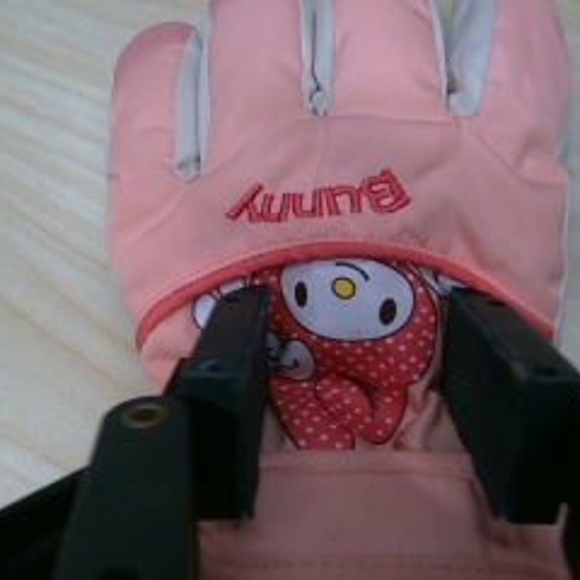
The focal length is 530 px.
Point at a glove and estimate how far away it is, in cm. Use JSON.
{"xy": [337, 172], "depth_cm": 9.5}
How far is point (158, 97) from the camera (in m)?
0.12
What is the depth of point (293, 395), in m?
0.09
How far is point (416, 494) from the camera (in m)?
0.09
